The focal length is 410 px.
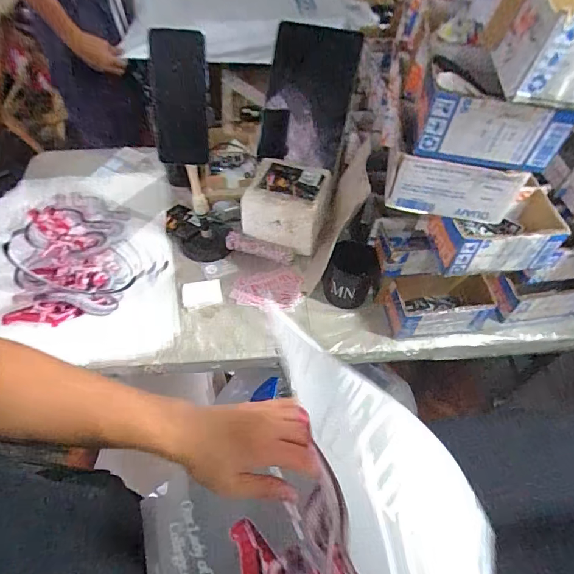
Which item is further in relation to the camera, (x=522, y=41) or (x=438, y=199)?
(x=438, y=199)

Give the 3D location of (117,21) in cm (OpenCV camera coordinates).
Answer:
(-59.8, -93.1, 149.4)

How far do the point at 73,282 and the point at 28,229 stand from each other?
196mm

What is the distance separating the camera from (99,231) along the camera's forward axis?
34.70 inches

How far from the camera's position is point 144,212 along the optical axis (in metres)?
0.932

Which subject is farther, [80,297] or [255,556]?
[80,297]

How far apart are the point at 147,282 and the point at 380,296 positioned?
1.426 feet

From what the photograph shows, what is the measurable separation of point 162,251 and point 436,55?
0.585 meters

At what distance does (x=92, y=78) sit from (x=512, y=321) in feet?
4.616

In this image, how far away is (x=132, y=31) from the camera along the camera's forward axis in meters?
1.515

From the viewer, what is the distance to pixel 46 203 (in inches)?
36.97

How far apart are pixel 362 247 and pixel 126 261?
46.8 cm

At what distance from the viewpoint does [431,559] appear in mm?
255

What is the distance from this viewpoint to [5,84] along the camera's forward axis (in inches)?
85.92

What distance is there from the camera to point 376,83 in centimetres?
77.9

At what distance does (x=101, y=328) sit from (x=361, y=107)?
26.45 inches

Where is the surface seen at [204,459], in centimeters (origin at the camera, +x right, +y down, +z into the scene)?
(-7.4, 15.5, 35.7)

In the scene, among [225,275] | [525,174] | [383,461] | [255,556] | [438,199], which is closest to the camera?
[383,461]

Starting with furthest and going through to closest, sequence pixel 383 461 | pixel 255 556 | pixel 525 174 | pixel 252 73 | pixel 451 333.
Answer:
pixel 252 73 > pixel 451 333 > pixel 525 174 > pixel 255 556 > pixel 383 461

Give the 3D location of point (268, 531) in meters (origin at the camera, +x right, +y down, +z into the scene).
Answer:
(-0.020, 0.255, 0.412)

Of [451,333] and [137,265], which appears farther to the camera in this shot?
[137,265]

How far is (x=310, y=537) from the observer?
40.8cm

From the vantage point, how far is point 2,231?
876 millimetres
